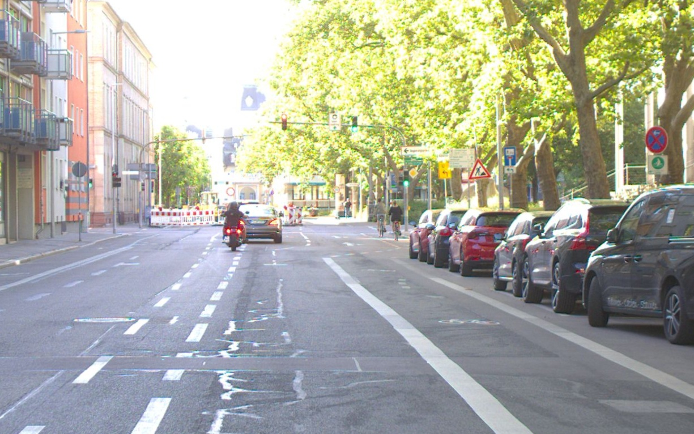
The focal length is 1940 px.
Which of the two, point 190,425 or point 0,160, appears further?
point 0,160

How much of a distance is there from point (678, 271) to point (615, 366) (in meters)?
4.50

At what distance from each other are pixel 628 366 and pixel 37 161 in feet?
202

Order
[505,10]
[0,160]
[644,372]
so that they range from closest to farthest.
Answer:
[644,372]
[505,10]
[0,160]

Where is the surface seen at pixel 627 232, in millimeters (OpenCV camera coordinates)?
(3463, 191, 24045)

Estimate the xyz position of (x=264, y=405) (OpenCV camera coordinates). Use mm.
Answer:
(-594, 1347, 13894)

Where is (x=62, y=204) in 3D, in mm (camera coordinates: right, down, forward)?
(-11495, -493, 78175)

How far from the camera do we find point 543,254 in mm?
30681

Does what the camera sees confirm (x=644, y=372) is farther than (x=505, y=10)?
No

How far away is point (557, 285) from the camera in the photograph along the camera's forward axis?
30.3 meters

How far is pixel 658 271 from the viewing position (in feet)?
72.8

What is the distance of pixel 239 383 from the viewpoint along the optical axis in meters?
15.6

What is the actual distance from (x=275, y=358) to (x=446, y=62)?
57596mm

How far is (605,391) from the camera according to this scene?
606 inches

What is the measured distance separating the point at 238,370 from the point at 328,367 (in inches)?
35.3

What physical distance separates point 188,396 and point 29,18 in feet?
163

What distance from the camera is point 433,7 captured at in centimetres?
7145

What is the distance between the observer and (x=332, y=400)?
14.4 metres

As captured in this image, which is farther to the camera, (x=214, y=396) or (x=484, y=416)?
(x=214, y=396)

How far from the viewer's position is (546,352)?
1926 centimetres

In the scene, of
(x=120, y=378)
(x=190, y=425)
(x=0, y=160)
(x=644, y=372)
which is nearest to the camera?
(x=190, y=425)

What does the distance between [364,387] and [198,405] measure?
68.3 inches

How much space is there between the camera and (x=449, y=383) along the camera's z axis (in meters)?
15.7
